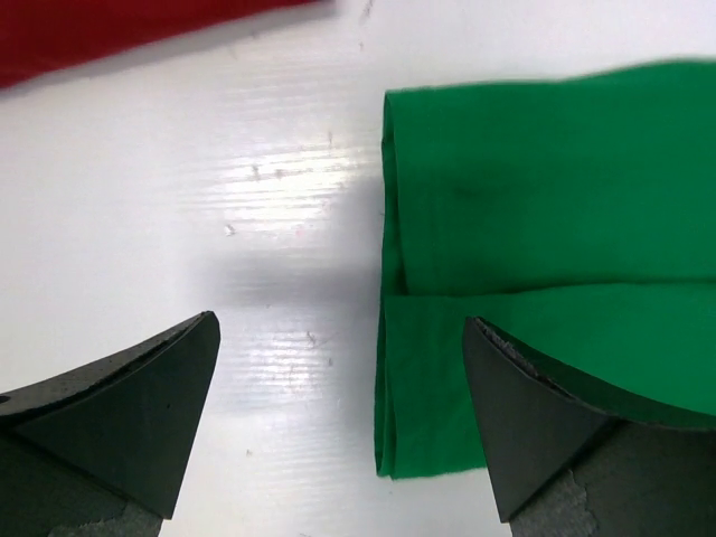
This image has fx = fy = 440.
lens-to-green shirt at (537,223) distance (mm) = 201
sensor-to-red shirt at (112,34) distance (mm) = 178
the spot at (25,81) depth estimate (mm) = 198
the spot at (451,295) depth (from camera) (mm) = 205
